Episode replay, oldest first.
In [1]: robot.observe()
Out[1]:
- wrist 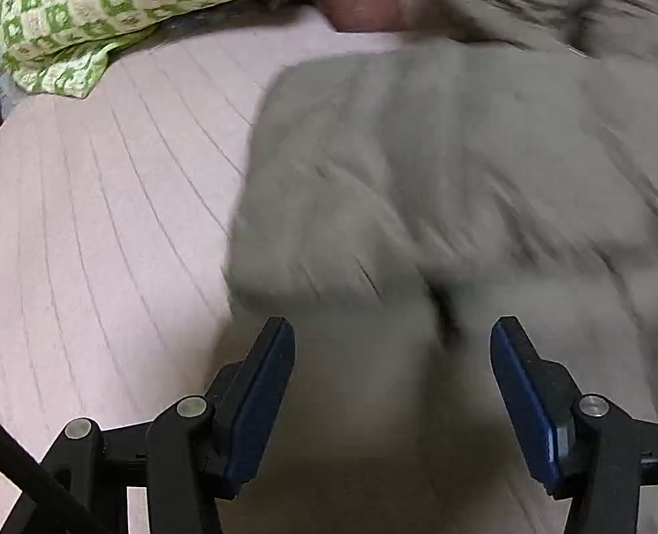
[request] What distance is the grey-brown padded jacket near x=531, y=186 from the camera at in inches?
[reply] 5.5 inches
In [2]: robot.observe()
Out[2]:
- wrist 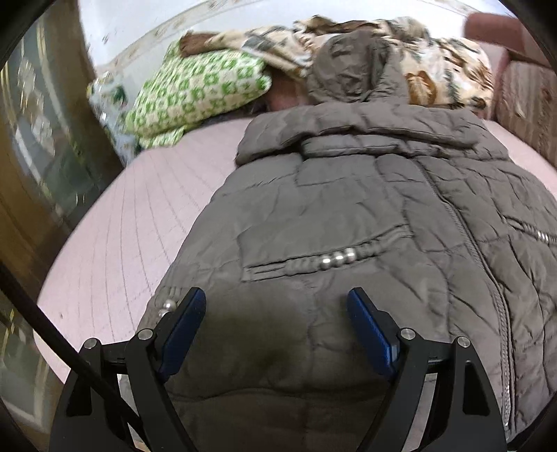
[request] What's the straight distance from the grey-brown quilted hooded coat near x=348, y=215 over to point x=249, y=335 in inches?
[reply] 4.9 inches
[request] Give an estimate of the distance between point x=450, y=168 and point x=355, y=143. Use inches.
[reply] 5.3 inches
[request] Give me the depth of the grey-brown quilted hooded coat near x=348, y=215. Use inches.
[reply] 6.9 inches
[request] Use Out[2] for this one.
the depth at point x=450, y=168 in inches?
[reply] 7.9 inches
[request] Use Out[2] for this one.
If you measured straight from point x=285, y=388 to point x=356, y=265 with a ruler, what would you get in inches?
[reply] 3.8 inches
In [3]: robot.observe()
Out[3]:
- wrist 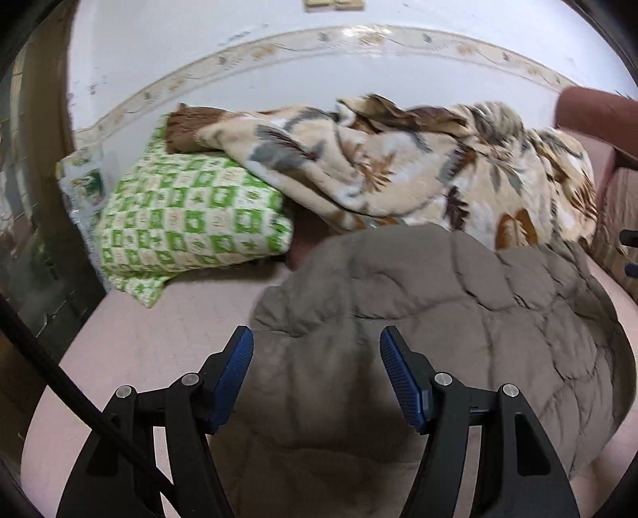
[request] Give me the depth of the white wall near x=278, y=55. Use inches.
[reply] 19.3 inches
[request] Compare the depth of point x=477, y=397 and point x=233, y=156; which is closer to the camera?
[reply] Point x=477, y=397
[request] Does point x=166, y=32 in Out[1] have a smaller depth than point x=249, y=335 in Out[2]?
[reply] No
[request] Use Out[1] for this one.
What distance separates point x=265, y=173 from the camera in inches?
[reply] 8.1 inches
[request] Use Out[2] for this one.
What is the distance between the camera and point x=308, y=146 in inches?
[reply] 10.1 inches
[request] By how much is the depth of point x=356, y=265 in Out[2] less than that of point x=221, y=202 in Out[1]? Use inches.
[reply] 5.0 inches
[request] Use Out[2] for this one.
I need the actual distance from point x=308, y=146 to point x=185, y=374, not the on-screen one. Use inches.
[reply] 10.5 inches
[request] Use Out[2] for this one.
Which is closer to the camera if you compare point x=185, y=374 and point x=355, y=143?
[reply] Point x=185, y=374
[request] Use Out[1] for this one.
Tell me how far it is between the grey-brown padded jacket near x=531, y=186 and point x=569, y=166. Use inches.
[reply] 0.8 inches
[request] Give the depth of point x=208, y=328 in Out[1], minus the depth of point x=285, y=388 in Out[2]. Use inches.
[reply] 5.1 inches
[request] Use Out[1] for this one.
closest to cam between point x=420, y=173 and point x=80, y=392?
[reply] Point x=420, y=173
